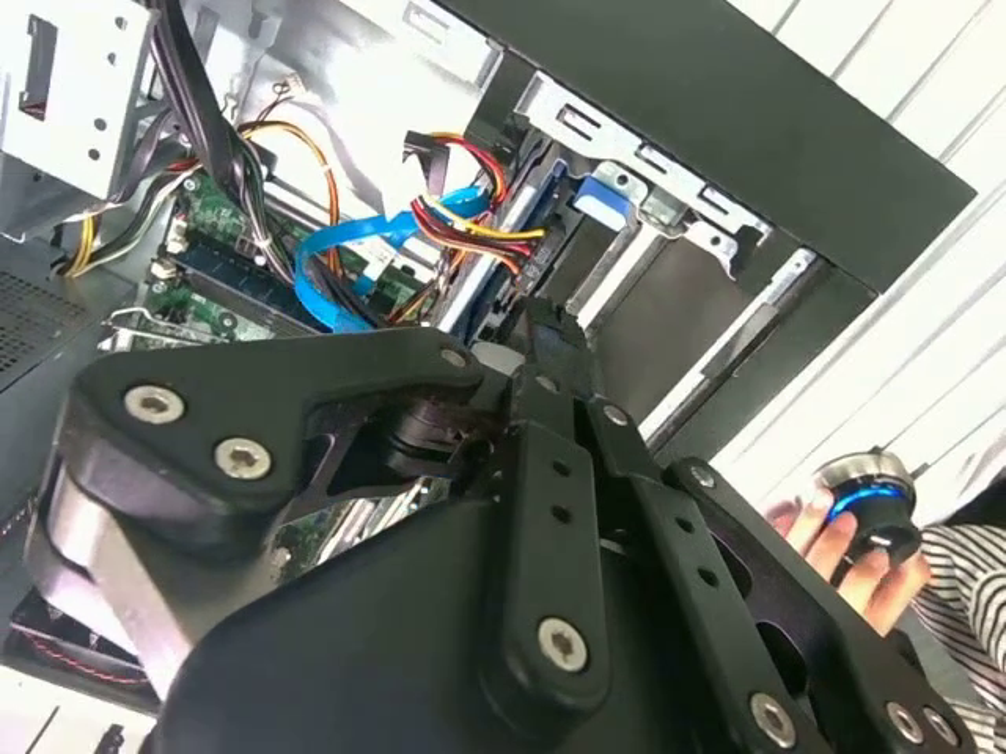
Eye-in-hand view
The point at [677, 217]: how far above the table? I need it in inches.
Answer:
about 6.0 in
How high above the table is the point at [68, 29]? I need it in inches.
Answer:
about 6.3 in
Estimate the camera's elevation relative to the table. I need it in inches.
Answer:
about 13.8 in
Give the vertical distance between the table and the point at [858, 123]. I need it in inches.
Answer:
about 6.9 in
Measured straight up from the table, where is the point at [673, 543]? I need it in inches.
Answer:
about 11.3 in
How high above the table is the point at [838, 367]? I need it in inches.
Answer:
about 0.0 in
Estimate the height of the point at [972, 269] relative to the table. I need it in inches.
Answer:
about 0.0 in
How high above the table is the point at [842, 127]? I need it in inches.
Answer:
about 6.9 in
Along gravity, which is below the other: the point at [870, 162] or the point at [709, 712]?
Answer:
the point at [870, 162]
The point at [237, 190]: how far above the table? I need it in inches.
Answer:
about 3.3 in
